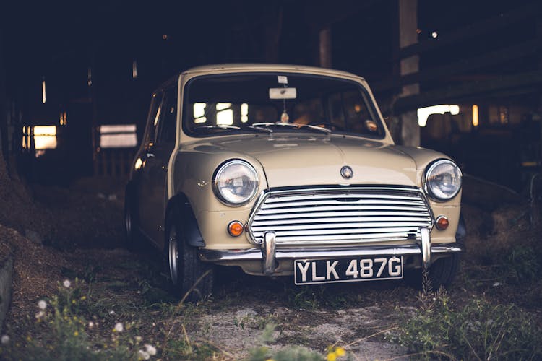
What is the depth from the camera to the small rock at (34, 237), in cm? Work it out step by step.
Edges: (24, 232), (42, 240)
Actual size across the view ≈ 16.0 cm
Size in pixels = √((42 - 24)² + (240 - 232)²) = 20 px
Focal length ≈ 670 px
Depth = focal length × actual size / size in pixels = 670 × 16.0 / 20 = 536.0 cm
